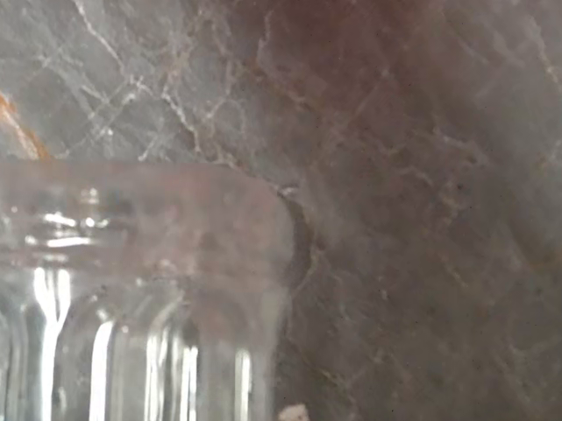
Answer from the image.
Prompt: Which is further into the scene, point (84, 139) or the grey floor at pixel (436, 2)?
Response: the grey floor at pixel (436, 2)

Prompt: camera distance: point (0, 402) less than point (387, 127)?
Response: yes

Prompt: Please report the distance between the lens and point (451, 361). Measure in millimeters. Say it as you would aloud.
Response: one hundred sixty-three millimetres

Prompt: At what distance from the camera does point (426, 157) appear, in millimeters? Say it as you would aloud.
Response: one hundred sixty-eight millimetres

